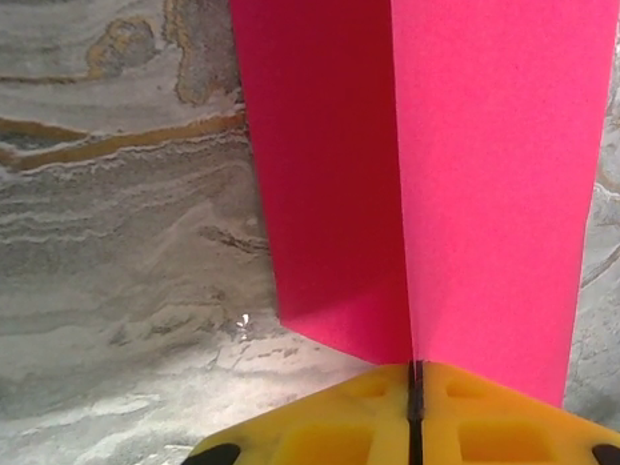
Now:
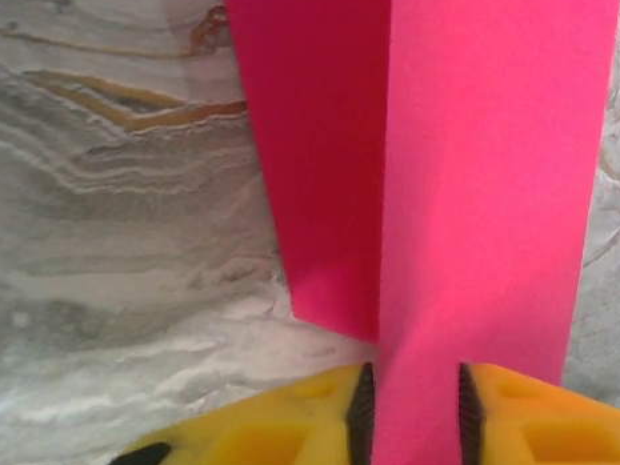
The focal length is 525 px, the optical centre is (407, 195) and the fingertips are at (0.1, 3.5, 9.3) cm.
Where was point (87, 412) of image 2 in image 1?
out of view
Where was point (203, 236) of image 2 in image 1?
[123, 285]
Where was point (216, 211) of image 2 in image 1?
[138, 256]
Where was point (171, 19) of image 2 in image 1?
[58, 36]
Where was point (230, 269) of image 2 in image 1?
[160, 320]
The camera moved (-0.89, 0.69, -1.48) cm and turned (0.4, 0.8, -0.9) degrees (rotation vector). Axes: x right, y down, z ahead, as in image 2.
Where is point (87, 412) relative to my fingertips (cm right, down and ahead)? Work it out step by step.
Same point in image 1: out of view, so can't triangulate
Depth ≈ 9.6 cm
Right of the camera = (x - centre x) × depth / focal length = (87 - 407) × 9.6 / 525 = -5.9 cm
Down from the camera = (y - centre y) × depth / focal length = (412 - 195) × 9.6 / 525 = 4.0 cm
From the fingertips = (right, down, depth) - fingertips = (-5.9, 4.0, 9.6) - (0.1, 3.5, 9.3) = (-6.0, 0.5, 0.3) cm
Between the fingers? no
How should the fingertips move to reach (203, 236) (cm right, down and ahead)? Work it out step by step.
Same point in image 1: (123, 285)
Lens distortion: small
Corrected for the turn = (123, 285) rotated by (-0.4, -0.8, 0.9) degrees = (112, 285)
Parallax in x = 112 - 203 = -91 px
Pixels from centre = 112 - 407 = -295 px
Depth = (focal length × move right - pixels from centre × move ahead) / parallax = (525 × (-0.89) - (-295) × (-1.48)) / (-91) = (-467.25 - 436.6) / (-91) = -903.85 / (-91) = 9.9 cm
Right of the camera = (x - centre x) × depth / focal length = (203 - 407) × 9.9 / 525 = -3.8 cm
Down from the camera = (y - centre y) × depth / focal length = (236 - 195) × 9.9 / 525 = 0.8 cm
From the fingertips = (right, down, depth) - fingertips = (-3.8, 0.8, 9.9) - (0.1, 3.5, 9.3) = (-3.9, -2.7, 0.6) cm
Between the fingers? no
